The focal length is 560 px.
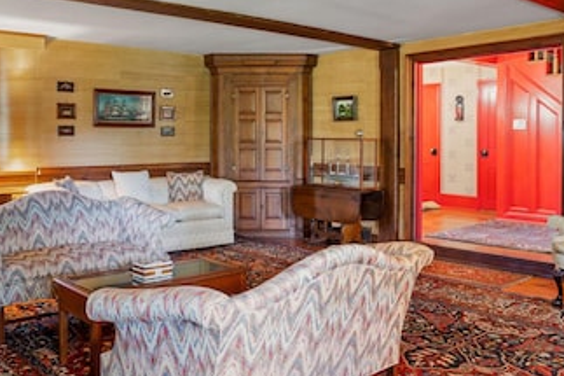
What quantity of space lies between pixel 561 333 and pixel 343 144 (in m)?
4.12

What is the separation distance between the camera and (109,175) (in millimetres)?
7108

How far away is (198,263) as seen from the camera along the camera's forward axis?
155 inches

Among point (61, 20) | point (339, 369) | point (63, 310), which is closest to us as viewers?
point (339, 369)

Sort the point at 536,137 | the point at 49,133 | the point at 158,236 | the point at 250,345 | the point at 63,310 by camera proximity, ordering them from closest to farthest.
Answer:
the point at 250,345
the point at 63,310
the point at 158,236
the point at 49,133
the point at 536,137

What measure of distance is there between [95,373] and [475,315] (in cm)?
265

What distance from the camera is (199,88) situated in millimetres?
7944

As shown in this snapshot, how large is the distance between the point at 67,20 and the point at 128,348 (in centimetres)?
435

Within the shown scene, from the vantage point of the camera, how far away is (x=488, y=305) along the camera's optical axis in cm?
442

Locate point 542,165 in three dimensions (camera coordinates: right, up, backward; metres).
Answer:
(3.84, 0.35, -8.32)

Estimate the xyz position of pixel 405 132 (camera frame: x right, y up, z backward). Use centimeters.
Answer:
(150, 69, -678)

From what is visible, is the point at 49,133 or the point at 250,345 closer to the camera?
the point at 250,345

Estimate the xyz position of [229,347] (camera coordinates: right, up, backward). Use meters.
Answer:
(-0.17, -0.51, -1.88)

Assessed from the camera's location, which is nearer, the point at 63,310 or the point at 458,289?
the point at 63,310

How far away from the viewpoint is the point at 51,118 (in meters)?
6.60

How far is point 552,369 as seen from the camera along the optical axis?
3.24 m

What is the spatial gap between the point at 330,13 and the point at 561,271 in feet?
9.64

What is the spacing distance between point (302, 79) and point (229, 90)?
102 centimetres

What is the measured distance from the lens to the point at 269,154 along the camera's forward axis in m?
7.68

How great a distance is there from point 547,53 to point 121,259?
6823 millimetres

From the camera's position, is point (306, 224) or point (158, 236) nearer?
point (158, 236)

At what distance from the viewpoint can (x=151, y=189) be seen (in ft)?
22.3

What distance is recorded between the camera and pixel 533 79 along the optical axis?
839cm
